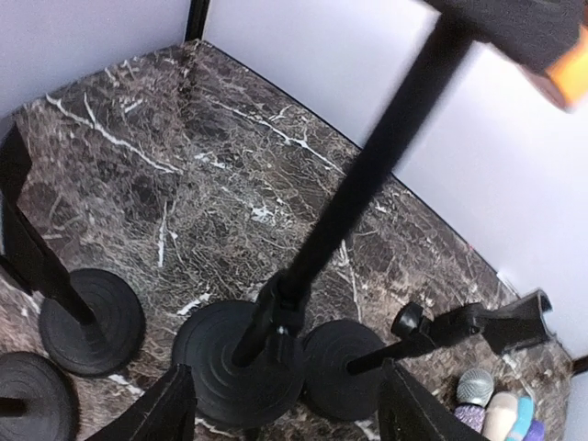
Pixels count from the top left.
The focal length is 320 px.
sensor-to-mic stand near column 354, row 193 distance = 8.6 cm
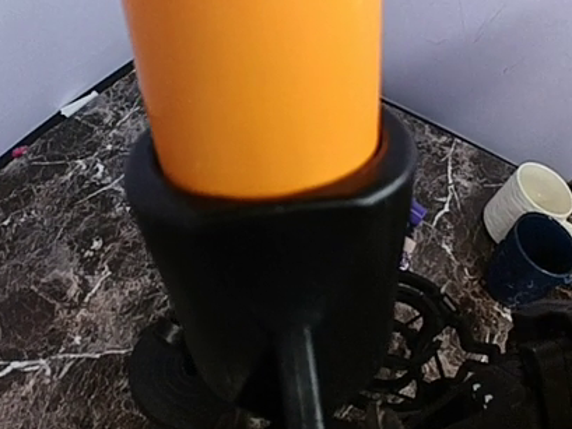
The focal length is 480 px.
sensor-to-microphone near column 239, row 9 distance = 4.6 cm
